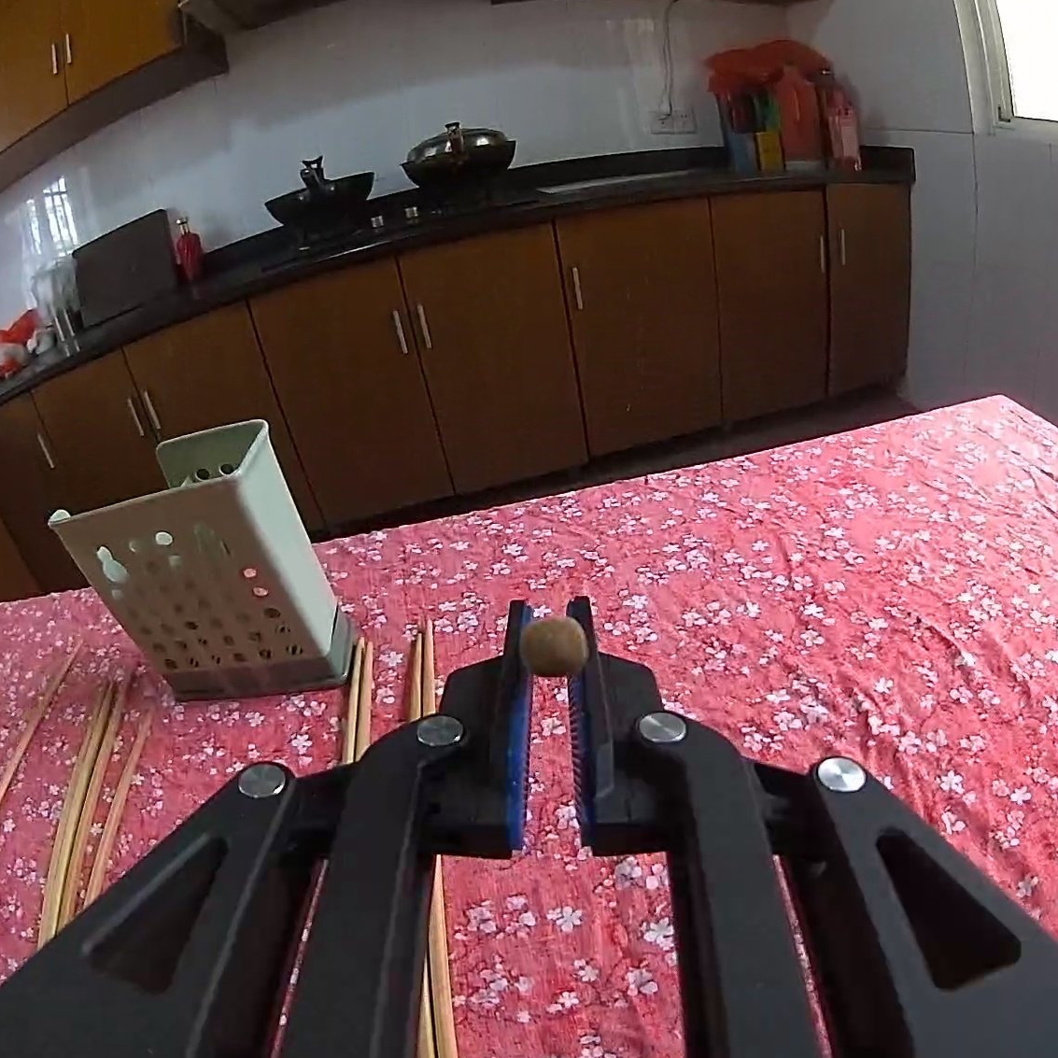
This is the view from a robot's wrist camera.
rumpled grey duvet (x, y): no rumpled grey duvet in view
bamboo chopstick (x, y): (552, 647)
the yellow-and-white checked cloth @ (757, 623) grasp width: yellow-and-white checked cloth not found
red floral cloth position in the image: (879, 614)
pixel of the pale perforated holder: (216, 568)
